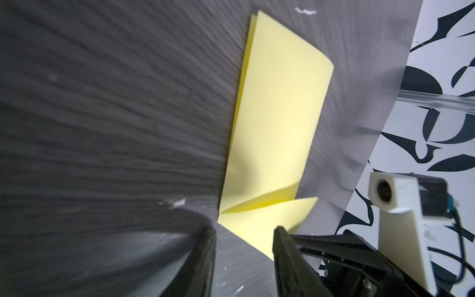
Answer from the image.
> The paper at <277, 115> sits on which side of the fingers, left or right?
right
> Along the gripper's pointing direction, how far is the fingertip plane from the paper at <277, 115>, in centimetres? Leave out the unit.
3.7
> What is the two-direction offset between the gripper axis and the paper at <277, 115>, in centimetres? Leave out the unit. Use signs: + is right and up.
2.4, 5.5
